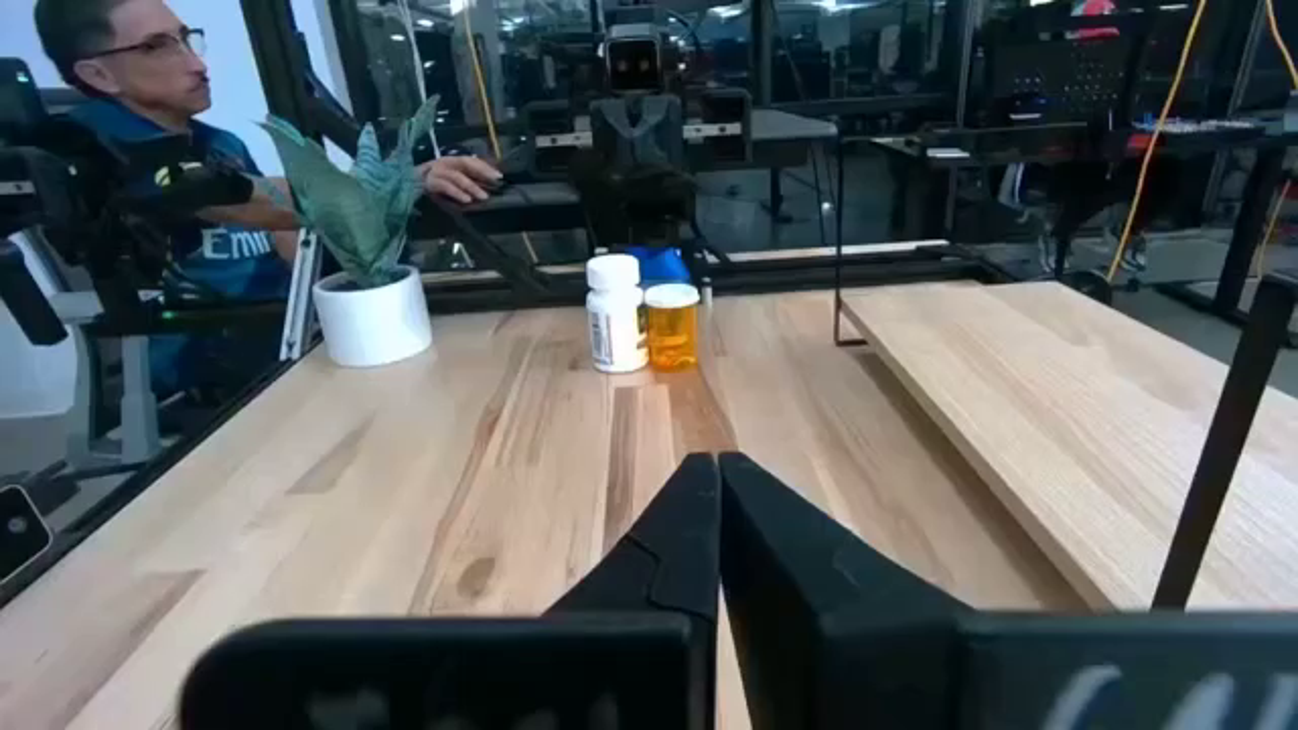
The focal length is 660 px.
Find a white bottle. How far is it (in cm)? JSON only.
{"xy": [619, 347], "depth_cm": 56.2}
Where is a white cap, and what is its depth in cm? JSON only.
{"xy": [611, 270], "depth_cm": 53.6}
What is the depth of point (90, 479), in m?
0.451
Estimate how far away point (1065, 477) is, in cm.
31.8
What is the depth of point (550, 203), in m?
1.060
